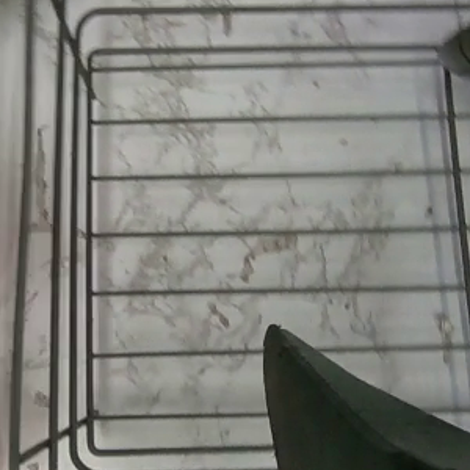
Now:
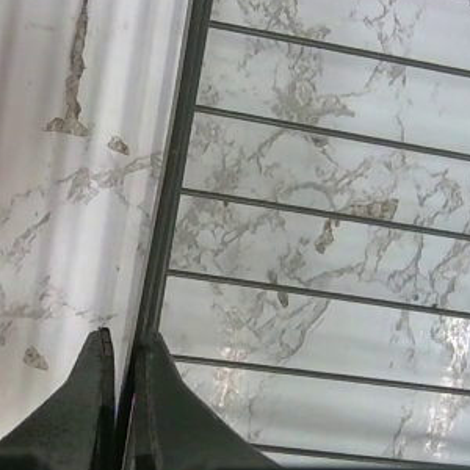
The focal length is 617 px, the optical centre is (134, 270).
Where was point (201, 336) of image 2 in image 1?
[167, 359]
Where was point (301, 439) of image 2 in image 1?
[264, 431]
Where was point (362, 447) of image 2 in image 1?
hidden
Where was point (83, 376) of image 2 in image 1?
on the gripper
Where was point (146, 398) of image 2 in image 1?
on the gripper
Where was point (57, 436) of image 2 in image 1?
on the gripper
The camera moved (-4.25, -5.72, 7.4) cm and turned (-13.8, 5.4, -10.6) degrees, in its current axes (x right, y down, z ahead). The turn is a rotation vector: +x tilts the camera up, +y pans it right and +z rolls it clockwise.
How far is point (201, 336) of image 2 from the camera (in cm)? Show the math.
Same point in image 1: (167, 359)
Lens distortion: small
Without the rotation = (167, 359) rotated by (13.8, -5.4, 10.6) degrees = (106, 209)
Disparity in y = 209 − 336 = -127 px
Pixels from centre = 209 − 270 = -61 px
Depth = (focal length × move down − pixels from centre × move ahead) ÷ disparity = (617 × (-5.72) − (-61) × 7.4) ÷ (-127) = (-3529.24 − (-451.4)) ÷ (-127) = -3077.84 ÷ (-127) = 24.2 cm
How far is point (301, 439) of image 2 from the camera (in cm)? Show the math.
Same point in image 1: (264, 431)
Lens distortion: small
Without the rotation = (264, 431) rotated by (13.8, -5.4, 10.6) degrees = (184, 293)
Disparity in y = 293 − 439 = -146 px
Pixels from centre = 293 − 270 = 23 px
Depth = (focal length × move down − pixels from centre × move ahead) ÷ disparity = (617 × (-5.72) − 23 × 7.4) ÷ (-146) = (-3529.24 − 170.2) ÷ (-146) = -3699.44 ÷ (-146) = 25.3 cm
